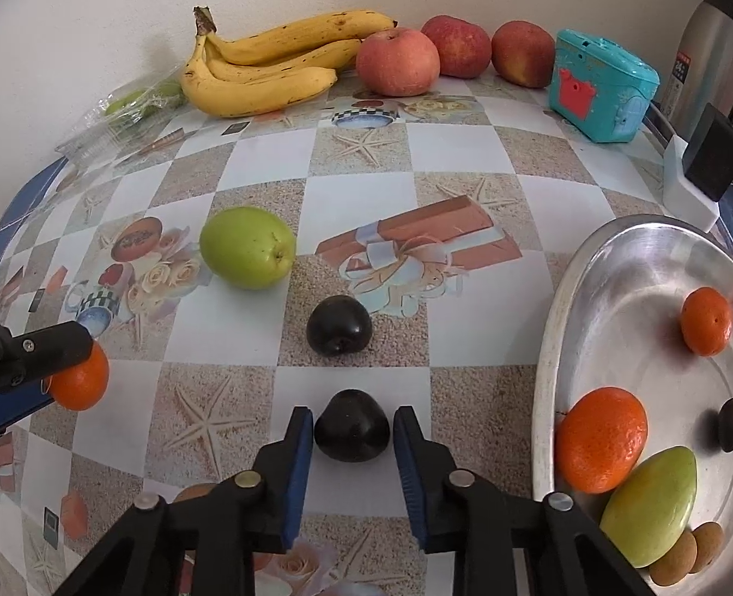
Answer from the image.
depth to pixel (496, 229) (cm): 17
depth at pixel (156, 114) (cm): 29
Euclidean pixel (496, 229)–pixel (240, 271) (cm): 13
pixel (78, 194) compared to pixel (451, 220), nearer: pixel (451, 220)
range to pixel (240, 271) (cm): 14
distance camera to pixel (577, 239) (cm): 16
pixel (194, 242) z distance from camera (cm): 19
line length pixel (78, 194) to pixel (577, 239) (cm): 46
